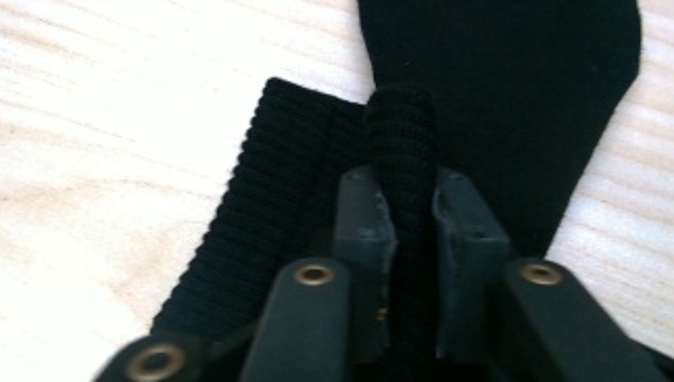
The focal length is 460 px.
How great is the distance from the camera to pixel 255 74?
0.437ft

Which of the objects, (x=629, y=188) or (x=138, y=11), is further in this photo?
(x=138, y=11)

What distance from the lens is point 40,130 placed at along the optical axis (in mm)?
129

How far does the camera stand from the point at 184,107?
130 mm

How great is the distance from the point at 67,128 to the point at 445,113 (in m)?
0.103

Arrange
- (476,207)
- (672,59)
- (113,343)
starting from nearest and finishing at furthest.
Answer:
(476,207) < (113,343) < (672,59)

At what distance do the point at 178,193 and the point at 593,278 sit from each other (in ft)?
0.353

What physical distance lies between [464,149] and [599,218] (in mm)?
44

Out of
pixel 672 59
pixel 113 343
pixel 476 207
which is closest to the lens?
pixel 476 207

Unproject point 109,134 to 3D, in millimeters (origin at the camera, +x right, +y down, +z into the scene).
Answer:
(-63, -16, 128)

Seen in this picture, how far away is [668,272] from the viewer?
0.358 ft

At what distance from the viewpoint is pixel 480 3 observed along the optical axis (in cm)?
13.1

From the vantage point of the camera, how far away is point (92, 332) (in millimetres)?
109

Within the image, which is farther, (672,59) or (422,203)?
(672,59)

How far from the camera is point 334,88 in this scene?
0.121 meters

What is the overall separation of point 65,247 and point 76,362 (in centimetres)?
2.8

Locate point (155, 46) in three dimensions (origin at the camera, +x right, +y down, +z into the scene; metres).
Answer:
(-0.055, -0.044, 0.138)

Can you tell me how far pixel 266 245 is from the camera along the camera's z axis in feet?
0.312

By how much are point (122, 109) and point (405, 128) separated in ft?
0.274

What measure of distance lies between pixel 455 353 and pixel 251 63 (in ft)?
0.321

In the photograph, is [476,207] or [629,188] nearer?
[476,207]

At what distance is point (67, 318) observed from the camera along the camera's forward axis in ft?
0.363

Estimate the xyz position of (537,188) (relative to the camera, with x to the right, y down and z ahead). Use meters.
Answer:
(0.044, 0.000, 0.097)
